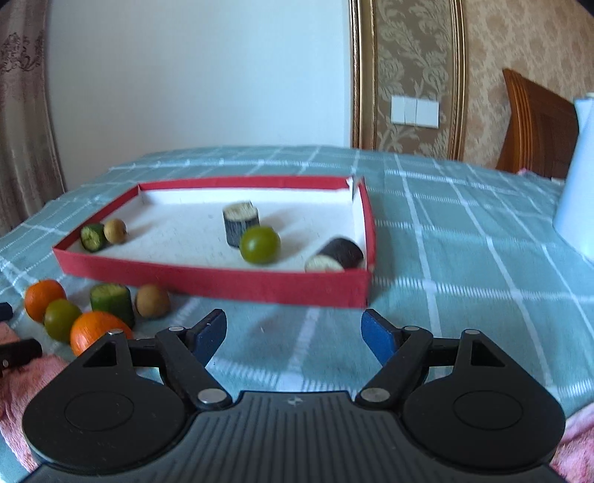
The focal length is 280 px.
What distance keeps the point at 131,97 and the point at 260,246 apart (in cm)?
97.6

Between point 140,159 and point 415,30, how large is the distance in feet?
3.070

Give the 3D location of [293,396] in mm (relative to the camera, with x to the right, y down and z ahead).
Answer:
(0, 34, 56)

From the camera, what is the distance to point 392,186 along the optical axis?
0.405 meters

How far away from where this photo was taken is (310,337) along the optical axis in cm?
17.3

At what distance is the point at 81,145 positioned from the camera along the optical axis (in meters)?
0.848

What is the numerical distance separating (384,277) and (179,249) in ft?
0.648

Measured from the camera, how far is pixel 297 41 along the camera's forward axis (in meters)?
0.717

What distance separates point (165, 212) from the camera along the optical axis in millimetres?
342

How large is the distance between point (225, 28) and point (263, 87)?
26.4 cm

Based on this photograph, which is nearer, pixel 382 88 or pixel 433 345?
pixel 433 345

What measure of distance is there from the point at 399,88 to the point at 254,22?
51.7 centimetres

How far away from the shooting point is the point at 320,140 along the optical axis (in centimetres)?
89.4

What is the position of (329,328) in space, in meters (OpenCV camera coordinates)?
(0.023, 0.054, 0.179)

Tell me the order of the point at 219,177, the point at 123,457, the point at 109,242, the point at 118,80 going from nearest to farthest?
the point at 123,457
the point at 109,242
the point at 219,177
the point at 118,80

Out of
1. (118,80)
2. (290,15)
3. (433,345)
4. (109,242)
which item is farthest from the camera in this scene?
(118,80)

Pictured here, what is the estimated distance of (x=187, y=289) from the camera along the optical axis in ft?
0.651

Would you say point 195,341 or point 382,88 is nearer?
point 195,341

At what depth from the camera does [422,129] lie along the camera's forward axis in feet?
2.589

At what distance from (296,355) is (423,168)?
482mm

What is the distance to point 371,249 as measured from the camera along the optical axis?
7.89 inches

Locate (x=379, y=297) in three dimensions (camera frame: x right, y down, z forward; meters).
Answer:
(0.065, 0.038, 0.202)

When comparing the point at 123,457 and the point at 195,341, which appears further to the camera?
the point at 195,341
